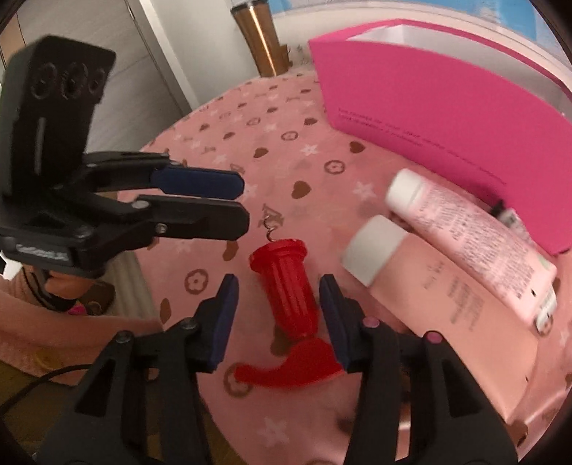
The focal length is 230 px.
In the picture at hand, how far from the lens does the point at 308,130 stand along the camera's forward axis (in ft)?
0.80

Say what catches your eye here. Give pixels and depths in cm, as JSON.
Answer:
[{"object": "red corkscrew", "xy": [286, 287], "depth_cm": 12.0}]

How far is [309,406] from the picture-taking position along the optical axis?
0.10 m

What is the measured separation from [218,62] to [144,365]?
108.1 centimetres

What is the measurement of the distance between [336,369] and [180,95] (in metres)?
1.49

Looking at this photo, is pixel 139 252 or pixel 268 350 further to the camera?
pixel 139 252

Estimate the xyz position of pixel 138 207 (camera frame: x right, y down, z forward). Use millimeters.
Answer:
(-60, -10, 77)

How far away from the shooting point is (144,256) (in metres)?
0.19

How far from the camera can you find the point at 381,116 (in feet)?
0.55

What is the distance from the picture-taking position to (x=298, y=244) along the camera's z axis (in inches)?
5.13

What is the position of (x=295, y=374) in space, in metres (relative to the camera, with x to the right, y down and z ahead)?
(0.005, 0.074, 0.101)

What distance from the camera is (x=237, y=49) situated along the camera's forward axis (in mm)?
615

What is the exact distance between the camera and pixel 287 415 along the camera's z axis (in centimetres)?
9.6

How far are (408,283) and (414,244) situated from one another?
2.4 centimetres

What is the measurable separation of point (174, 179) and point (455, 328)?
182mm

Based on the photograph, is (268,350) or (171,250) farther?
(171,250)

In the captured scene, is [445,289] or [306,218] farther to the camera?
[306,218]

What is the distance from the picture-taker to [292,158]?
0.22m
